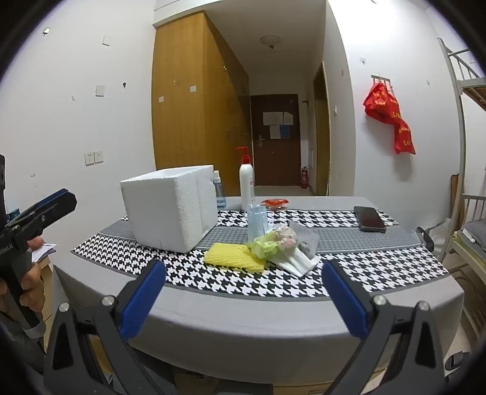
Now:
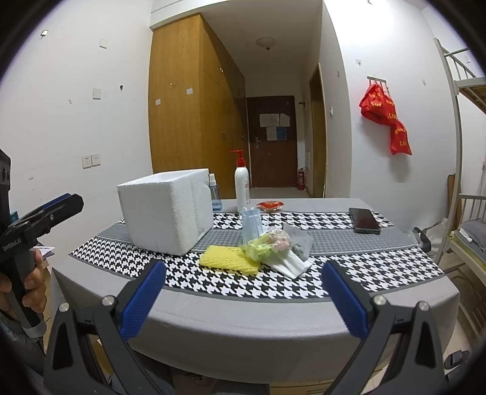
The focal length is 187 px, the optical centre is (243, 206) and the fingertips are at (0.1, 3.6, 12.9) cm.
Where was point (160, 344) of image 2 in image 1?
[163, 343]
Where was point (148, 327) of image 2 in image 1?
[152, 326]
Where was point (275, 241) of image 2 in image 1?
[281, 238]
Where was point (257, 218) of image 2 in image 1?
[263, 215]
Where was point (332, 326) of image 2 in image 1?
[338, 325]
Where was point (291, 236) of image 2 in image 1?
[297, 234]
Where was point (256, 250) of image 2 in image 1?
[262, 248]
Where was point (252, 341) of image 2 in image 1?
[258, 341]
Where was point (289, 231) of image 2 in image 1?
[295, 228]
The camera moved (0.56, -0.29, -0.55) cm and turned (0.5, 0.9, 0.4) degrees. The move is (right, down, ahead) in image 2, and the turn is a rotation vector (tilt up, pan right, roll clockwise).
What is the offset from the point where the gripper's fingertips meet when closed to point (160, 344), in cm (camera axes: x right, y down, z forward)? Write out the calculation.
In image 1: (163, 343)
Lens distortion: too large to triangulate
Depth: about 22.2 cm
Right of the camera: about -13.8 cm
Down from the camera: about 22.8 cm
From the fingertips = (right, down, depth) - fingertips = (-13.8, 22.8, 22.2) - (0.1, 3.6, 12.9) = (-13.9, 19.2, 9.3) cm
Between the fingers? no
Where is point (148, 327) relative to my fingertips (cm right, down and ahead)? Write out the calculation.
In image 1: (152, 326)
Lens distortion: too large to triangulate
Depth: about 21.8 cm
Right of the camera: about -14.8 cm
Down from the camera: about 18.9 cm
From the fingertips = (right, down, depth) - fingertips = (-14.8, 18.9, 21.8) - (0.1, 3.6, 12.9) = (-14.9, 15.3, 8.9) cm
Between the fingers? no
